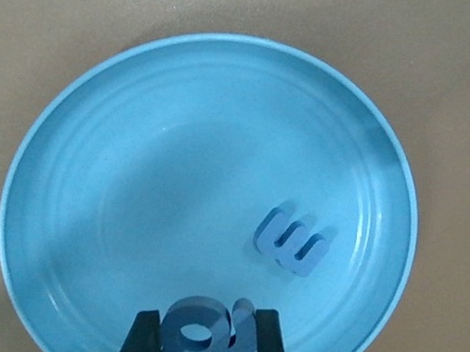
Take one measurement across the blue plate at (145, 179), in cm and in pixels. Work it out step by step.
Physical size ≈ 19.0 cm
Opposite edges: (1, 203), (415, 203)
Size in the image = 415 − 1 = 414 px
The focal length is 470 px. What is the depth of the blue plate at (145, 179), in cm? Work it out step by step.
Depth = focal length × physical size / size in the image = 470 × 19.0 / 414 = 21.6 cm
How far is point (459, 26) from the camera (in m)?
0.232
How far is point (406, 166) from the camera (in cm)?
21.9
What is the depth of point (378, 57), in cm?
23.2
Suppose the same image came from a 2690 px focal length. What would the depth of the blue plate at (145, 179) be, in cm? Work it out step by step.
Depth = focal length × physical size / size in the image = 2690 × 19.0 / 414 = 123.5 cm
